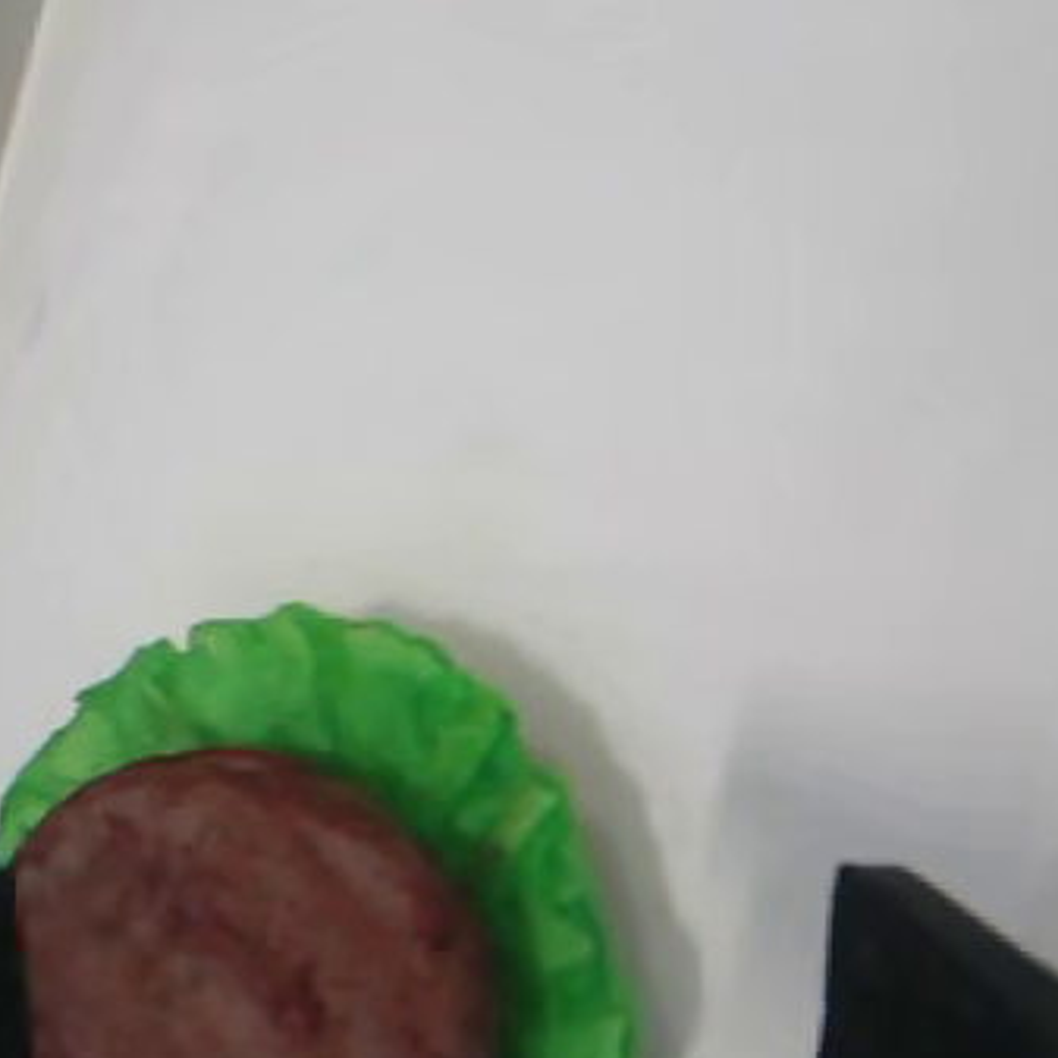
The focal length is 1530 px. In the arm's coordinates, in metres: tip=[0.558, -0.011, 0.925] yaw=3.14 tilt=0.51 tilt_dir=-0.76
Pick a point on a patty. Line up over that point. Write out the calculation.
Patty: at (252, 1031)
Going straight down, the gripper lands at: (728, 783)
Error right in the image ~ -0.056 m
Error up in the image ~ -0.032 m
Image right, in the arm's axes = (cos(yaw), sin(yaw)) = (cos(3.14), sin(3.14)) = (-1.000, 0.002)
Image up, in the arm's axes = (-sin(yaw), cos(yaw)) = (-0.002, -1.000)
Move = error right * image right + error up * image up = -0.056 * (-1.000, 0.002) + (-0.032) * (-0.002, -1.000) = (0.056, 0.032) m
New position = tip + move = (0.558, -0.011) + (0.056, 0.032) = (0.614, 0.021) m
Length of the move = sqrt(0.056**2 + 0.032**2) = 0.064 m
Lined up before moving (within 0.02 m)? 0.064 >= 0.02, so no
